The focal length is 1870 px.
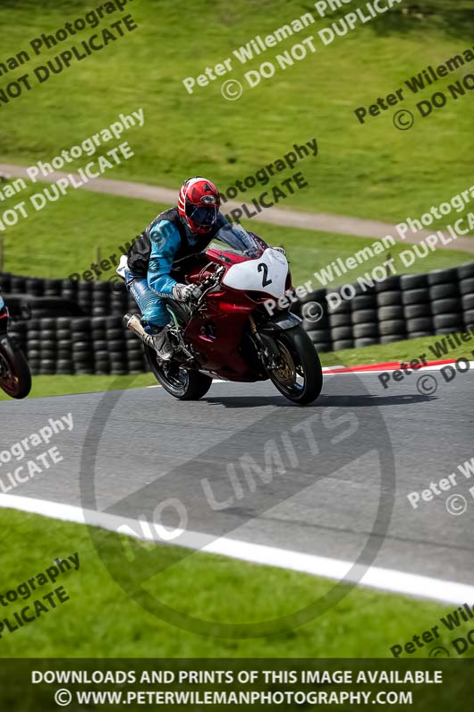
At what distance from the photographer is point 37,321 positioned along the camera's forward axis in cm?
2900

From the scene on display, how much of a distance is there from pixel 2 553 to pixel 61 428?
6243 millimetres

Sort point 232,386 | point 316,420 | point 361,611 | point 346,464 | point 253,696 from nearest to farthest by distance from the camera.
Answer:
point 253,696 < point 361,611 < point 346,464 < point 316,420 < point 232,386

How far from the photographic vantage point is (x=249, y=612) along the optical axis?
666 cm

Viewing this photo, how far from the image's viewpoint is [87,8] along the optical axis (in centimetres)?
7950

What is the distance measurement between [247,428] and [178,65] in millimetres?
55965

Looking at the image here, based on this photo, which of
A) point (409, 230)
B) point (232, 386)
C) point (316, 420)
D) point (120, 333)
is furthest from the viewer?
point (409, 230)

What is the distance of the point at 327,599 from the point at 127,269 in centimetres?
1039

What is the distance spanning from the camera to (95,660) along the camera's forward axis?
19.9ft

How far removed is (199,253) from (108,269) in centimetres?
2466

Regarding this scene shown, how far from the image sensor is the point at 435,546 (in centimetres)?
805

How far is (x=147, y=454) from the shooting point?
12383 mm

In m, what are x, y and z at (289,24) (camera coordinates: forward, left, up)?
(72.06, -2.01, 12.73)

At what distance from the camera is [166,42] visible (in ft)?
236

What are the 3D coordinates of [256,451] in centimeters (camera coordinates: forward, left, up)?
(1205, -12, -62)

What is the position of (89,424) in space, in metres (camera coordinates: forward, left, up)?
(15.12, 1.19, -0.55)

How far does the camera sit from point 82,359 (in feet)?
92.4

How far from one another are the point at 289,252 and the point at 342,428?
27.6 m

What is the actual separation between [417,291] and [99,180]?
33.6m

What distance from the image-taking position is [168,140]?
191ft

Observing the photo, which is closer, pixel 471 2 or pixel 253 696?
pixel 253 696

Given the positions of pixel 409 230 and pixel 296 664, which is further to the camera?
pixel 409 230

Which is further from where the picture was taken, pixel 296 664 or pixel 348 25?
pixel 348 25
